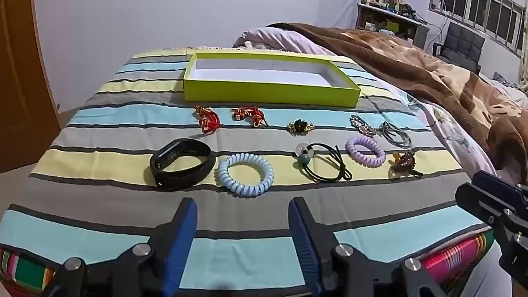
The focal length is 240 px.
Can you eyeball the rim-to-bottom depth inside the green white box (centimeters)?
3.1 cm

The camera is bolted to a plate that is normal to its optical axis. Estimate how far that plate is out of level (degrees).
52 degrees

